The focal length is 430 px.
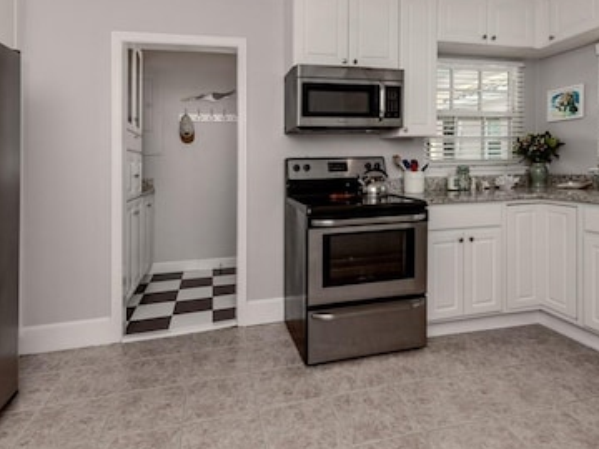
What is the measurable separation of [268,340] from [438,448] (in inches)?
55.9

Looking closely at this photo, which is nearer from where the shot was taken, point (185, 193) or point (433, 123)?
point (433, 123)

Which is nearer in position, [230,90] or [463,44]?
[463,44]

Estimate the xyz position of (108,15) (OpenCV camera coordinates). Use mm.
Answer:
(-1236, -1403, 2922)

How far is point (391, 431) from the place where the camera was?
197 centimetres

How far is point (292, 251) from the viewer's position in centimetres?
293

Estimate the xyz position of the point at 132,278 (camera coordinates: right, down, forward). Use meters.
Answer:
(-1.29, 0.39, 3.81)

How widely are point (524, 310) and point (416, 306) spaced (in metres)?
0.91

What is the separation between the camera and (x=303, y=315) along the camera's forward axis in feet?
8.54

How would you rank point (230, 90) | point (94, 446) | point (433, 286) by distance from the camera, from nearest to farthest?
point (94, 446)
point (433, 286)
point (230, 90)

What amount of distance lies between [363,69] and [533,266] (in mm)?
1787

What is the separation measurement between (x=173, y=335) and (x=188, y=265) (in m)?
1.82

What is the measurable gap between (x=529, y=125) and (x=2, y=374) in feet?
12.6

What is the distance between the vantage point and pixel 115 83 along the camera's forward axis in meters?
2.99

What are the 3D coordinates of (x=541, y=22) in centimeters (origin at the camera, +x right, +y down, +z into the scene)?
(186, -155, 288)

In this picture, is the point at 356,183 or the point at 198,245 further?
the point at 198,245

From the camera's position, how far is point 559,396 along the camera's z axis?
6.86 ft

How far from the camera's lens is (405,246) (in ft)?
8.45

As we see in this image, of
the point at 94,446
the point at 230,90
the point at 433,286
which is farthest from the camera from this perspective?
the point at 230,90

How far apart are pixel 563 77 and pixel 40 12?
380cm

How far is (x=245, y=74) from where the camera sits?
3059 millimetres

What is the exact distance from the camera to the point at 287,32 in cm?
293

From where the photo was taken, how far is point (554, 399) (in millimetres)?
2068
